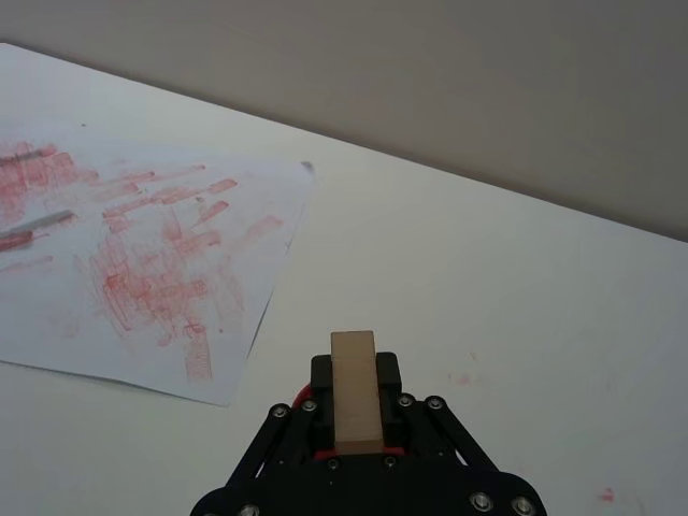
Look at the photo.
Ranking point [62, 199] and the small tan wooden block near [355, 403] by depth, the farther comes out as point [62, 199].
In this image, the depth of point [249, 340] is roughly 24 cm.
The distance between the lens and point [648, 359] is 26 cm.
